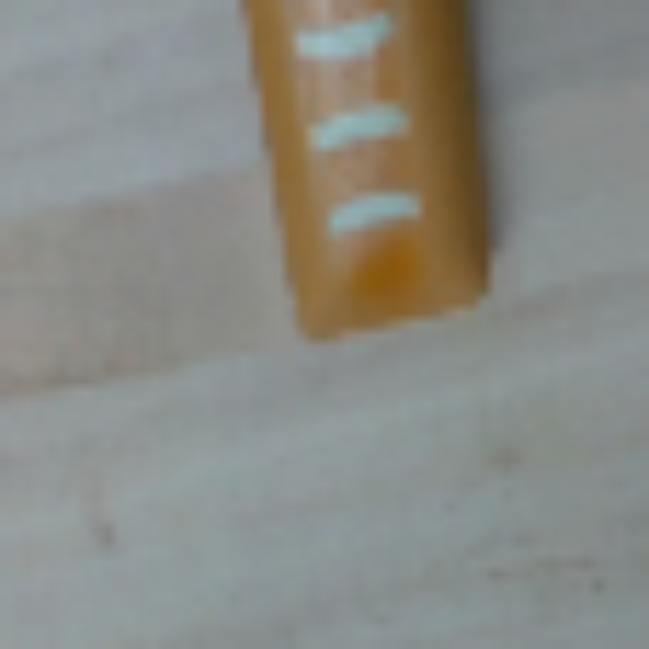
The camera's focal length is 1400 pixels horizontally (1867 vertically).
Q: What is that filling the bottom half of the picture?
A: It's a greyish surface with a wood grain pattern.
Q: The spot at (96, 631) is how far from the camera, in centimeters?
A: 38.8
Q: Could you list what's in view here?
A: There's a brownish-orange bar-shaped object with pale blue stripes, lying on a greyish wood-grain surface.
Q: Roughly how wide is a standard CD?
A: A standard CD is about 12 centimetres across.
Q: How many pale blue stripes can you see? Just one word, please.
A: Three
Q: Looking at this photo, what's the depth of the point located at (335, 39), in centimeters?
A: 30.4
